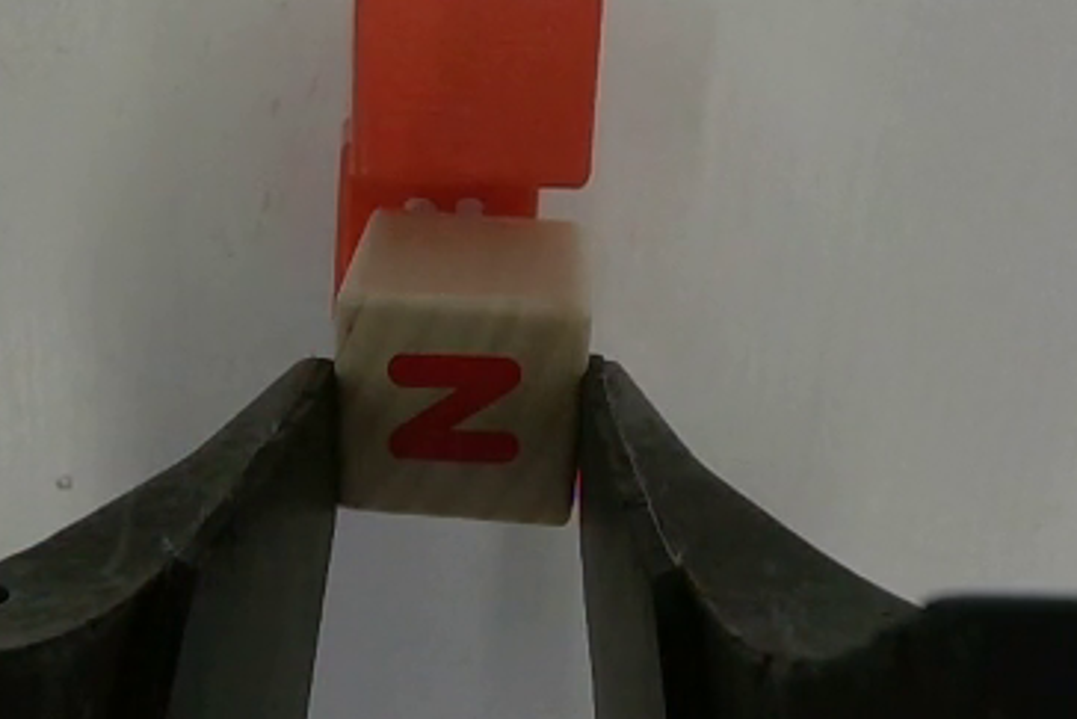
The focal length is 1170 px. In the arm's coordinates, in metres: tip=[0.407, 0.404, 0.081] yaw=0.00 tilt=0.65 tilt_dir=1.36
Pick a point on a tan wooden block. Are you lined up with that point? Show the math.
Tan wooden block: at (460, 306)
Spot straight below the gripper: (456, 386)
Error right in the picture: about -0.001 m
Error up in the picture: about 0.015 m
Picture right, in the arm's axes = (cos(yaw), sin(yaw)) = (cos(0.00), sin(0.00)) = (1.000, 0.000)
Picture up, in the arm's axes = (-sin(yaw), cos(yaw)) = (0.000, 1.000)
Move = error right * picture right + error up * picture up = -0.001 * (1.000, 0.000) + 0.015 * (0.000, 1.000) = (-0.001, 0.015) m
New position = tip + move = (0.407, 0.404) + (-0.001, 0.015) = (0.406, 0.419) m
Distance to move = sqrt((-0.001)^2 + 0.015^2) = 0.015 m
Lined up (within 0.02 m)? 0.015 < 0.02, so yes
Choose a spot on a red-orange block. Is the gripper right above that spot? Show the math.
Red-orange block: at (471, 31)
Spot straight below the gripper: (456, 386)
Error right in the picture: about 0.002 m
Error up in the picture: about 0.045 m
Picture right, in the arm's axes = (cos(yaw), sin(yaw)) = (cos(0.00), sin(0.00)) = (1.000, 0.000)
Picture up, in the arm's axes = (-sin(yaw), cos(yaw)) = (0.000, 1.000)
Move = error right * picture right + error up * picture up = 0.002 * (1.000, 0.000) + 0.045 * (0.000, 1.000) = (0.002, 0.045) m
New position = tip + move = (0.407, 0.404) + (0.002, 0.045) = (0.409, 0.449) m
Distance to move = sqrt(0.002^2 + 0.045^2) = 0.045 m
Lined up (within 0.02 m)? 0.045 >= 0.02, so no
